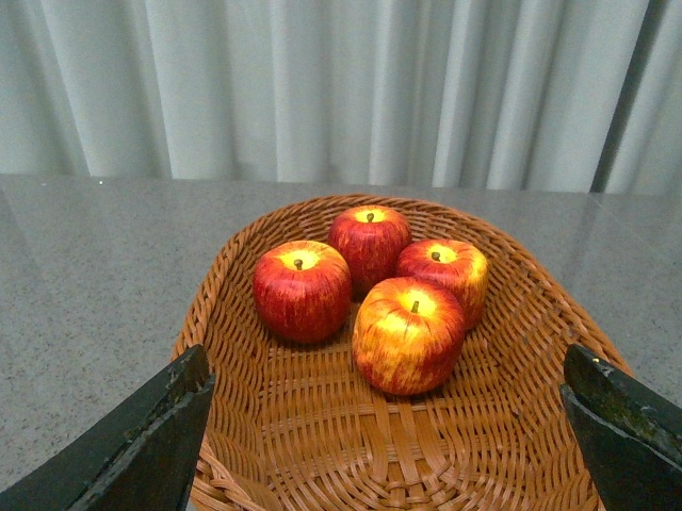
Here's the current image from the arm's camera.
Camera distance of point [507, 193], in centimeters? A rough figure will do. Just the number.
64
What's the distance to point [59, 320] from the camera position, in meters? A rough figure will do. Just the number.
0.35
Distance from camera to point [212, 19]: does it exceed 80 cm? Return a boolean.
False
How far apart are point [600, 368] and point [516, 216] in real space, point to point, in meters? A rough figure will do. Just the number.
0.51
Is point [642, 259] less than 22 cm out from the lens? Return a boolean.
False
